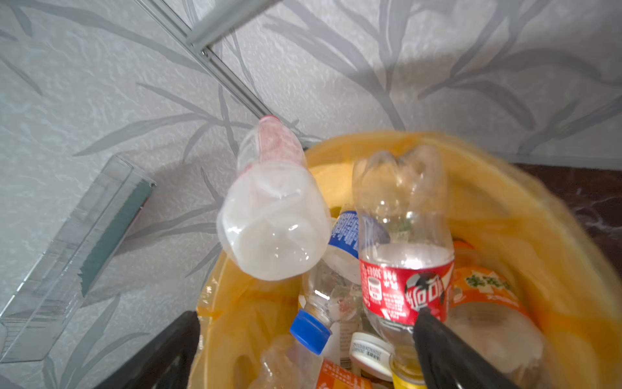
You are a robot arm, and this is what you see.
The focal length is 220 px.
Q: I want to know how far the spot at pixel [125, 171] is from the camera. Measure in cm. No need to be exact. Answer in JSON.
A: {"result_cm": 48}
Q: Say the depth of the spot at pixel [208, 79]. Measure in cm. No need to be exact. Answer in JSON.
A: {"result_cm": 57}
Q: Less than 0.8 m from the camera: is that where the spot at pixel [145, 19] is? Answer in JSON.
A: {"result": true}
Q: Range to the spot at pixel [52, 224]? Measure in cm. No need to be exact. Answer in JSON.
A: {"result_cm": 44}
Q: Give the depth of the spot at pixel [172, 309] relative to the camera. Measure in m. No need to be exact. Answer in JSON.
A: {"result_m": 0.63}
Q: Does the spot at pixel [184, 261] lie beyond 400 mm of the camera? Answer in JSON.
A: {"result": true}
